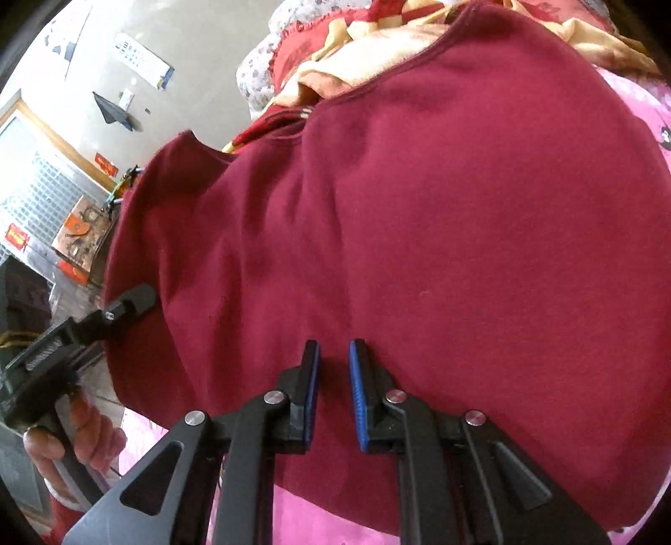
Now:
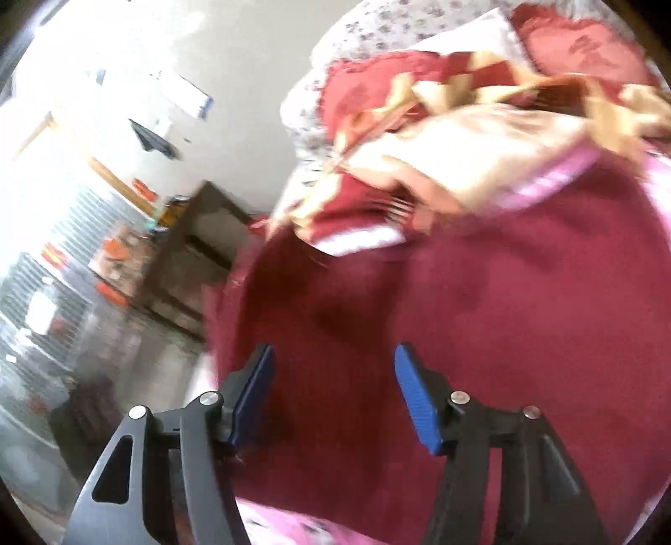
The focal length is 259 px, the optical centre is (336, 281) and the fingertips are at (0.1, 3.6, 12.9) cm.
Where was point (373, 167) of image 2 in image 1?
[293, 91]
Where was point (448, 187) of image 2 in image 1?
[344, 79]
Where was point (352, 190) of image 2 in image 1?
[271, 112]
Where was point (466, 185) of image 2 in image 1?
[359, 74]
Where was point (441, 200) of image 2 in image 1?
[335, 89]
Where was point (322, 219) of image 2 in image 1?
[243, 141]
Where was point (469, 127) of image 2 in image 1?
[379, 36]
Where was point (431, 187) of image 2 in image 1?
[329, 82]
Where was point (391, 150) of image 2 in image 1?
[304, 68]
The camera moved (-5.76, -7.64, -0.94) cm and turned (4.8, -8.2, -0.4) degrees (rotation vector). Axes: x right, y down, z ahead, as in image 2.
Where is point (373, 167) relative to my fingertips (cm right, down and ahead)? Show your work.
Same point in image 1: (293, 91)
Lens distortion: too large to triangulate
Depth: about 29.4 cm
Right of the camera: about 4.5 cm
Down from the camera: about -14.0 cm
From the fingertips = (right, down, depth) - fingertips = (4.5, -14.0, 29.4) - (0.1, 3.6, 12.9) = (4.4, -17.6, 16.5) cm
Between the fingers? no
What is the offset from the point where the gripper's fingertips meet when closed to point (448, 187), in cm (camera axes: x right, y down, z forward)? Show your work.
Same point in image 1: (344, 79)
Lens distortion: too large to triangulate
Depth: about 18.1 cm
Right of the camera: about 8.9 cm
Down from the camera: about -7.5 cm
From the fingertips = (right, down, depth) - fingertips = (8.9, -7.5, 18.1) - (0.1, 3.6, 12.9) = (8.8, -11.1, 5.2) cm
Between the fingers? no
